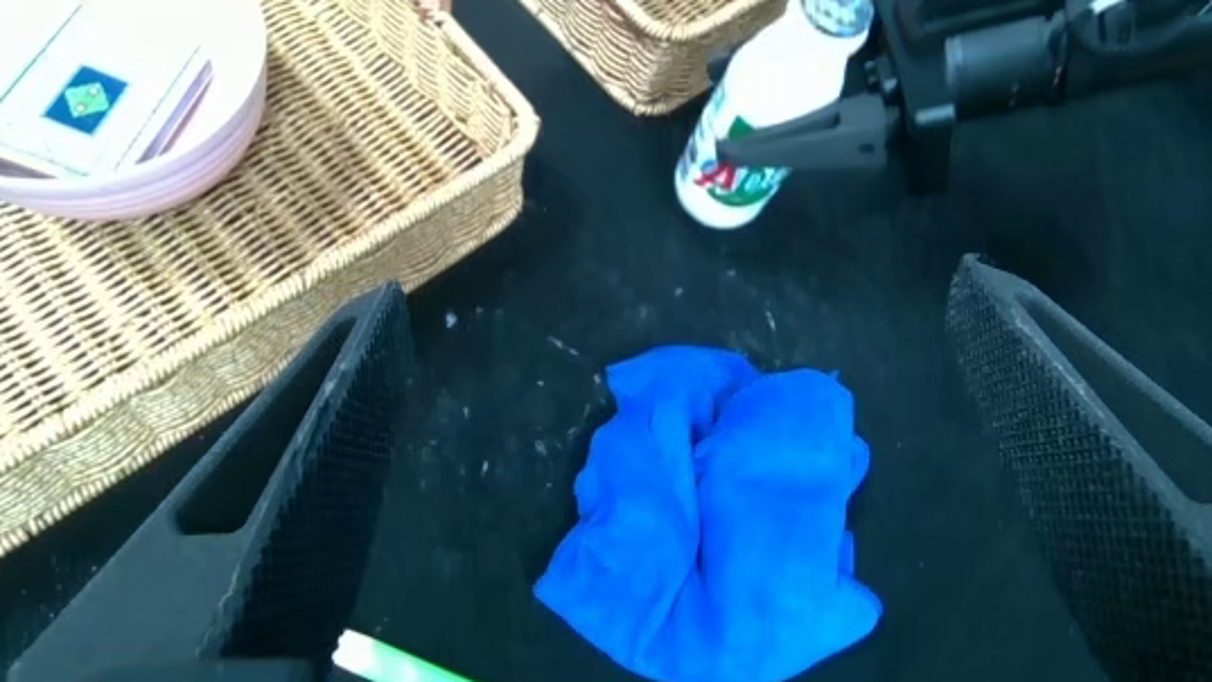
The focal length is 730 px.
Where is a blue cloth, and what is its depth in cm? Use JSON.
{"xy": [716, 516], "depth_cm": 31.4}
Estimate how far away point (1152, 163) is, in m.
0.54
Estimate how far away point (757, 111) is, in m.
0.33
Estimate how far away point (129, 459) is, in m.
0.30
